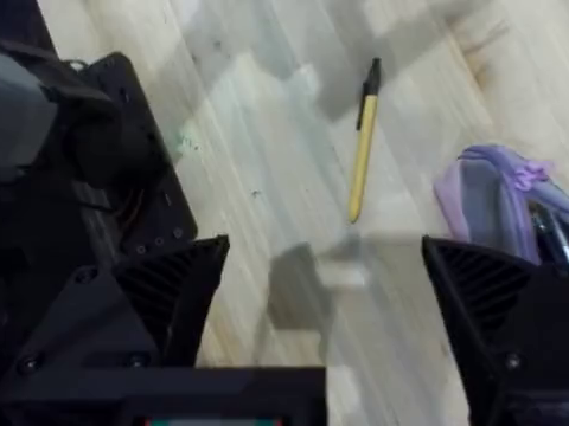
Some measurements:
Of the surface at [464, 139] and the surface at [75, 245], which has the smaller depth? surface at [464, 139]
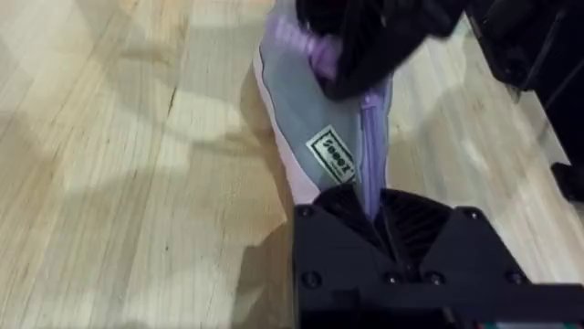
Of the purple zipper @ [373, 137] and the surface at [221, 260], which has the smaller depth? purple zipper @ [373, 137]
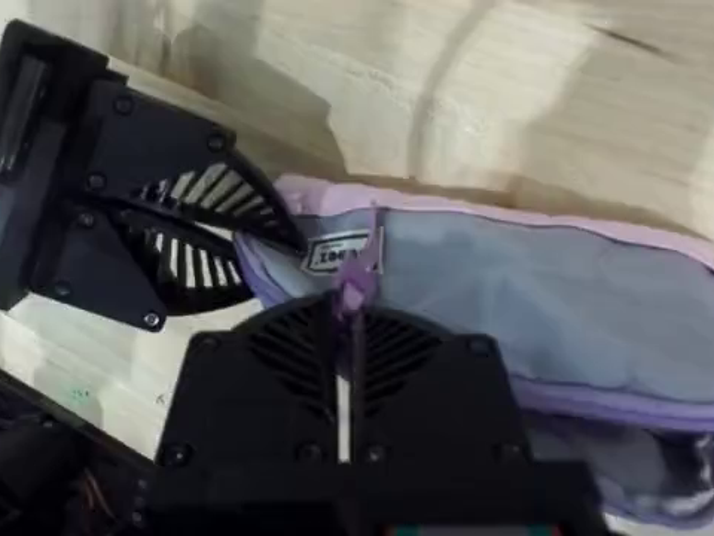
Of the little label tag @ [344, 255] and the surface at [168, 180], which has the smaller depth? surface at [168, 180]
